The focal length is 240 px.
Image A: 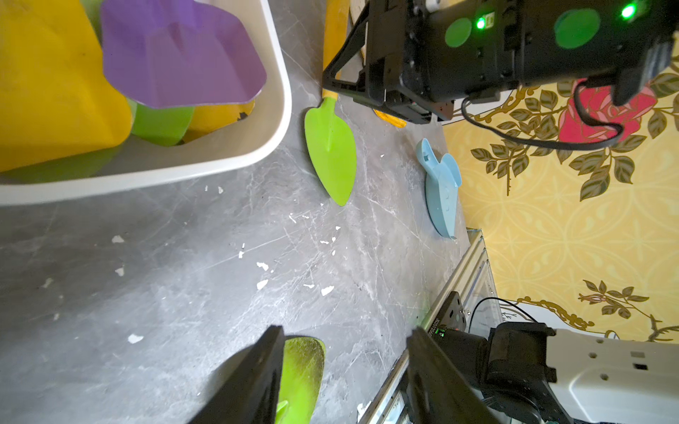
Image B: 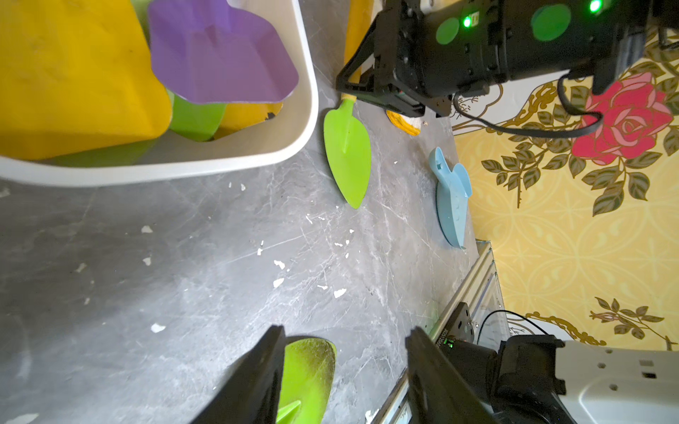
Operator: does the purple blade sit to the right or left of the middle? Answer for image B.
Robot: Left
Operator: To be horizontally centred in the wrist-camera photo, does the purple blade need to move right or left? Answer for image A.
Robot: Right
